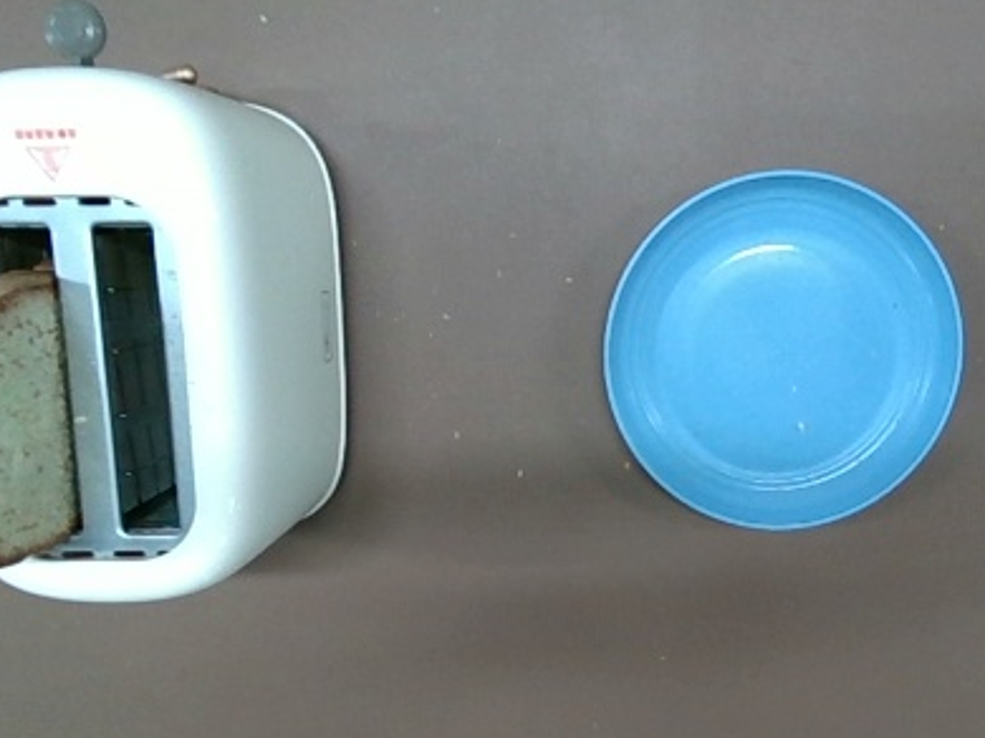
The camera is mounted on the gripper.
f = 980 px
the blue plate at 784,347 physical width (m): 0.200
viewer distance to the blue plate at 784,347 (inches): 21.8
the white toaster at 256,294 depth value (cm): 41.5
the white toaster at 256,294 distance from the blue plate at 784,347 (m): 0.284
